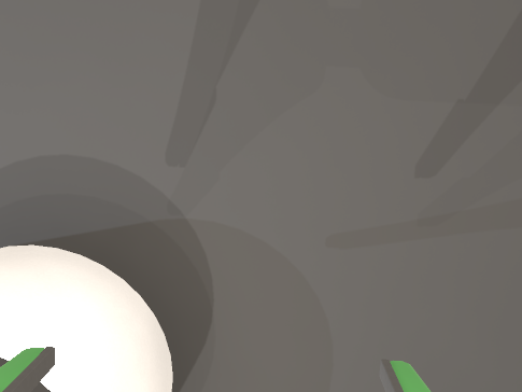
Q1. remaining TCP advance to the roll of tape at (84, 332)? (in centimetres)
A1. 2.1 centimetres

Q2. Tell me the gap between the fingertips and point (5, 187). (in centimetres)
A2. 10.8 centimetres

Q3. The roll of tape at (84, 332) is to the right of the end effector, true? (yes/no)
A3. no

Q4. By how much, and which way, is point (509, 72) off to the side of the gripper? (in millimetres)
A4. right: 94 millimetres

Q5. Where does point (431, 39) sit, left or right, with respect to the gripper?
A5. right

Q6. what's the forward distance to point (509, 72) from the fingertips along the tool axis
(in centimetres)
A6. 5.9 centimetres

